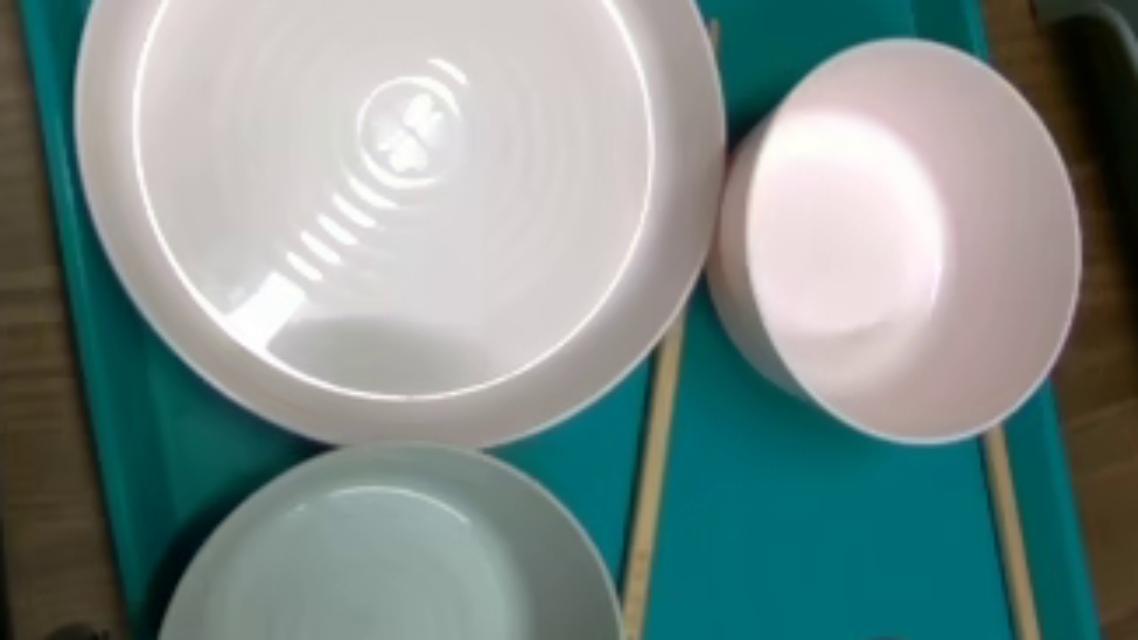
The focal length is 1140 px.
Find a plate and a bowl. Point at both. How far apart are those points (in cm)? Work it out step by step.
Plate: at (400, 103), depth ≈ 33.6 cm
Bowl: at (898, 232), depth ≈ 37.8 cm
Offset in the image plane ≈ 16.6 cm
Depth offset = 37.8 - 33.6 = 4.2 cm
Total distance = √(offset in the image plane² + depth offset²) = √(16.6² + 4.2²) = 17.1 cm
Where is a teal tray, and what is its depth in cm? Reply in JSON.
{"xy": [828, 540], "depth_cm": 37.2}
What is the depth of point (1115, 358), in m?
0.415
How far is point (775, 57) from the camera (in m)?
0.379
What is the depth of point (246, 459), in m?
0.318
